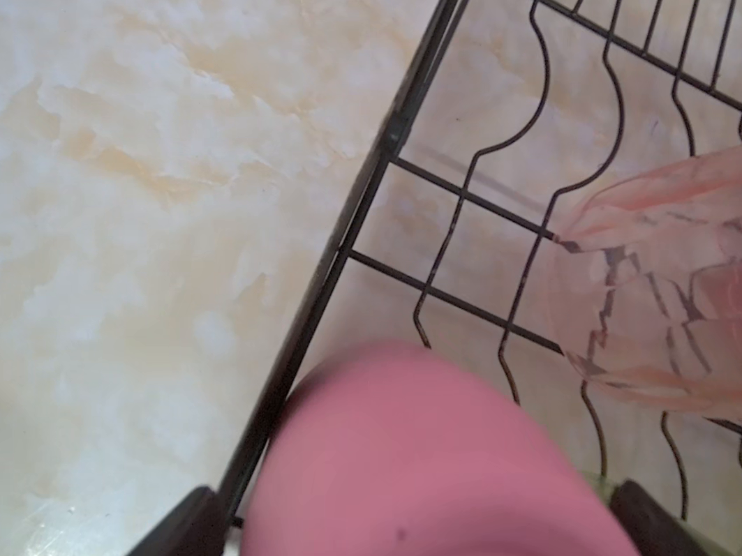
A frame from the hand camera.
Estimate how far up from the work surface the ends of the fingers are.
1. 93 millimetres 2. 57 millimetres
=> 1. 93 millimetres
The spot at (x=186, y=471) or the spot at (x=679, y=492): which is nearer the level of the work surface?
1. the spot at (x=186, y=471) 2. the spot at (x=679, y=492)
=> 1. the spot at (x=186, y=471)
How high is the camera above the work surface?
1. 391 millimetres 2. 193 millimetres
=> 2. 193 millimetres
